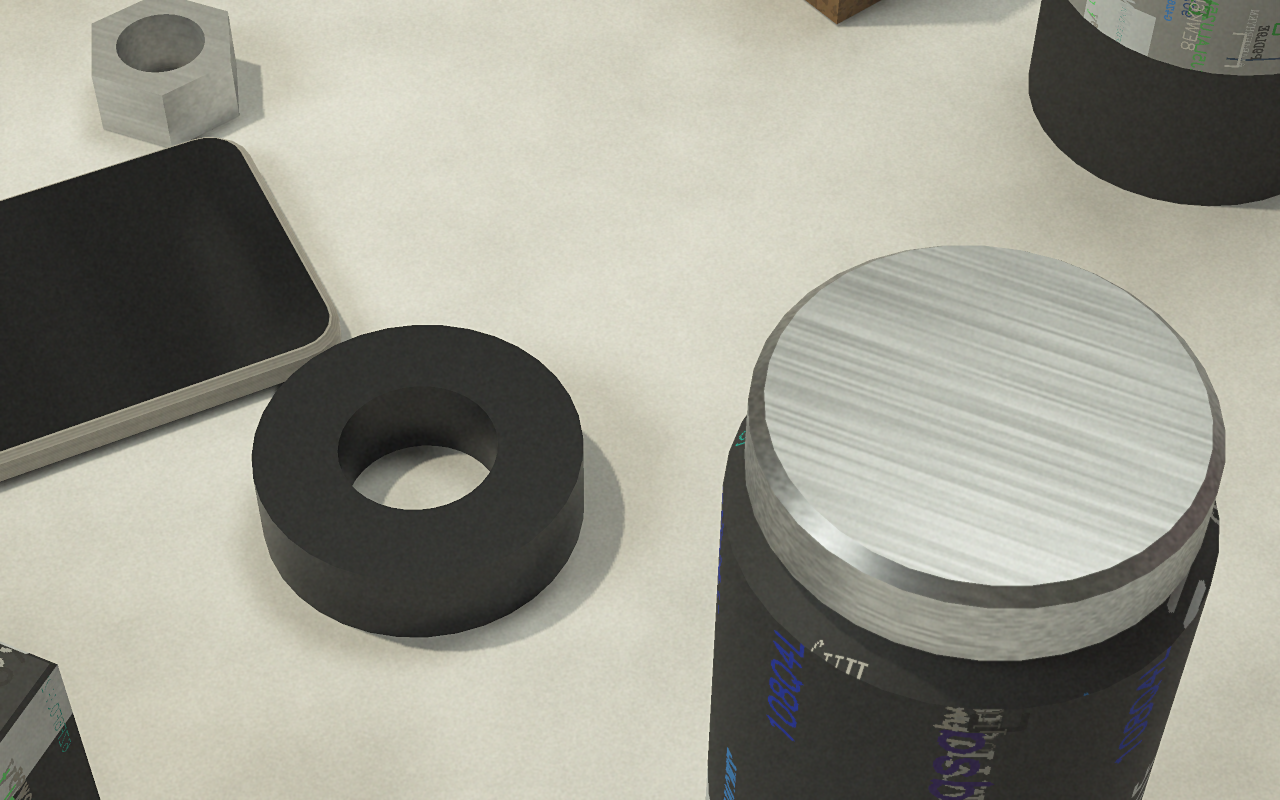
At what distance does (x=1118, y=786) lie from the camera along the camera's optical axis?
326 millimetres

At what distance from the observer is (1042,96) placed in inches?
21.95

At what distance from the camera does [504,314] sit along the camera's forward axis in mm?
521

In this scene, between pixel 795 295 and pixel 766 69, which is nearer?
pixel 795 295

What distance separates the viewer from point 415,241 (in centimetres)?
53.6

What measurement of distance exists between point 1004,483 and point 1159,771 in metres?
0.171

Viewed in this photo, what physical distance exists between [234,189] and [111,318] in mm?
46

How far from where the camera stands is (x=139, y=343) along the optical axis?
50.4 cm

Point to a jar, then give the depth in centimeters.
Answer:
[961, 537], 28.9 centimeters

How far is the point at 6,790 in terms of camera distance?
1.239 feet

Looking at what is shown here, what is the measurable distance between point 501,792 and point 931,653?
0.163 m

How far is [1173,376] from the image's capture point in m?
0.307

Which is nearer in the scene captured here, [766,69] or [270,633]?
[270,633]

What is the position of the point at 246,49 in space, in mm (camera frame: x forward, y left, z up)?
(578, 96, 86)

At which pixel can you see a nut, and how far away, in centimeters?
(171, 93), 54.3 centimeters

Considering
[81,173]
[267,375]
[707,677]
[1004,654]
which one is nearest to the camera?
[1004,654]

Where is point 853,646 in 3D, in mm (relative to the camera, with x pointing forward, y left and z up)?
(300, -27, -31)

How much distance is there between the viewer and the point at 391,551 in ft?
1.491
